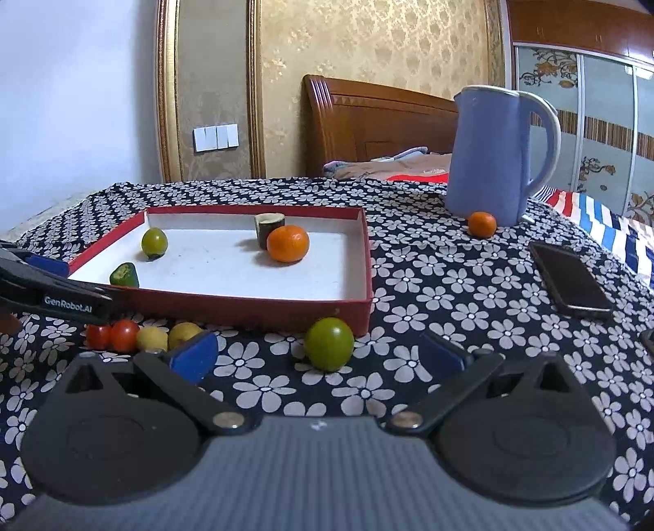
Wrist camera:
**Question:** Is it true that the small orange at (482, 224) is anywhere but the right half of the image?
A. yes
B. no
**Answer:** B

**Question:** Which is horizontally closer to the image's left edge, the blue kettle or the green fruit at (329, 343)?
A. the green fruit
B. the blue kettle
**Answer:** A

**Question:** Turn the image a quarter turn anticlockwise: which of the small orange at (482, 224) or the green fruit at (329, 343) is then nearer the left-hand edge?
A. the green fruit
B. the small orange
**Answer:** B

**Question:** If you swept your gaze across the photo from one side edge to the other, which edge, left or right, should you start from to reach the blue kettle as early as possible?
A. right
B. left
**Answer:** A

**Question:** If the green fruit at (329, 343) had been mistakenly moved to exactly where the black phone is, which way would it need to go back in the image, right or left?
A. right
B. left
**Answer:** B

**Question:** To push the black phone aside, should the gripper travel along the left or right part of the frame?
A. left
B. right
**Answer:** B

